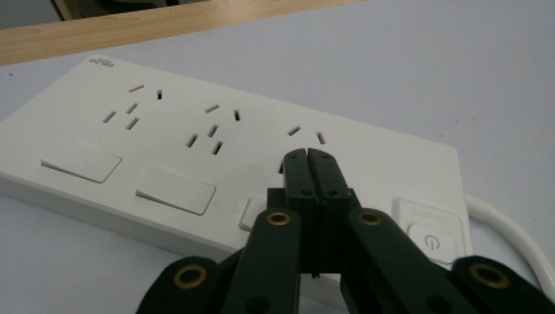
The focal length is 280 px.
Measured from the camera, the surface at (142, 198) is 11 centimeters away.
Measured from the camera, the surface at (217, 216) is 11 centimeters away.
Measured from the camera, the surface at (224, 39) is 24 centimeters away.
